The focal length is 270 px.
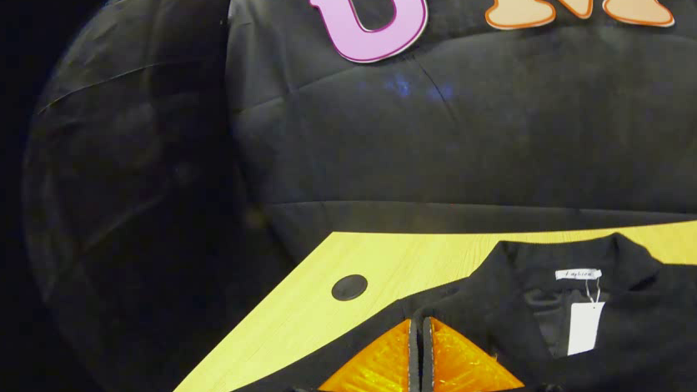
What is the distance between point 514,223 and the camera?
1.472ft

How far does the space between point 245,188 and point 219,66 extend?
0.491 meters

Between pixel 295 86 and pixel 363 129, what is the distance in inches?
9.65

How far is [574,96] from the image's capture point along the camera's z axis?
292mm

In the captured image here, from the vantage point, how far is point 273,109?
0.726 meters

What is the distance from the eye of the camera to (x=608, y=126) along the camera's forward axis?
0.885 ft

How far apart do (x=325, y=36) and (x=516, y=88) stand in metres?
0.435

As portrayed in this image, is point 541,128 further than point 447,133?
No

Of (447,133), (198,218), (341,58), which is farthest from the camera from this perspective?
(198,218)

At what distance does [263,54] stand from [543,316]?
2.918 ft

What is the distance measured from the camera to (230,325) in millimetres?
895

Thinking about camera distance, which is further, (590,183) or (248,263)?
(248,263)

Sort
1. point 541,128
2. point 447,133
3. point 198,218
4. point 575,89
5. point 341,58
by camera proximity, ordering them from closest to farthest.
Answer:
point 575,89 → point 541,128 → point 447,133 → point 341,58 → point 198,218

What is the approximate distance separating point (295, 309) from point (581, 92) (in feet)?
1.796

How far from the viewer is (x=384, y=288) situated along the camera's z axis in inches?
12.49

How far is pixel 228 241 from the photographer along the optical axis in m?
0.838

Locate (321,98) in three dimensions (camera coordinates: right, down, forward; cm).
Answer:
(-7.3, -26.0, 61.2)

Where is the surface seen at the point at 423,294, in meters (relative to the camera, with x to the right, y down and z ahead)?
(0.071, 0.110, 0.250)

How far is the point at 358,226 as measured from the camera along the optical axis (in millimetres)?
713

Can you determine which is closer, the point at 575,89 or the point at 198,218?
the point at 575,89

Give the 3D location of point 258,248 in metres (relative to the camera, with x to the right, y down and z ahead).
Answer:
(-0.321, 0.197, 0.912)

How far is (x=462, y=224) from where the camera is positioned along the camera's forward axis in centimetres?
52.6

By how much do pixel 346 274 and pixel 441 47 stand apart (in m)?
0.447
